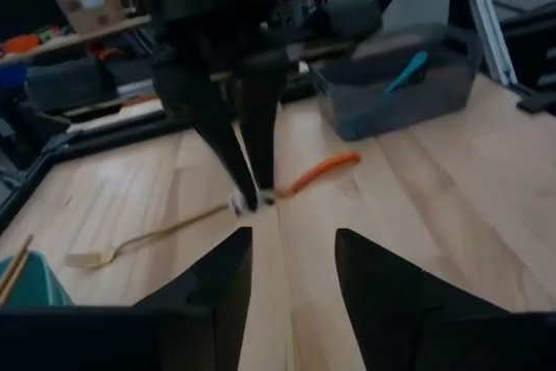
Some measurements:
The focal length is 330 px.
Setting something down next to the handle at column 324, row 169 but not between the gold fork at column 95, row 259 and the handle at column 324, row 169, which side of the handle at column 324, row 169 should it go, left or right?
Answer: right
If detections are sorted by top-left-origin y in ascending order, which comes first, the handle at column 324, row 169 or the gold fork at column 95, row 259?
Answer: the handle
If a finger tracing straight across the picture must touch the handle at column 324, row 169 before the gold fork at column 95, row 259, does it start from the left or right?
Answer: right
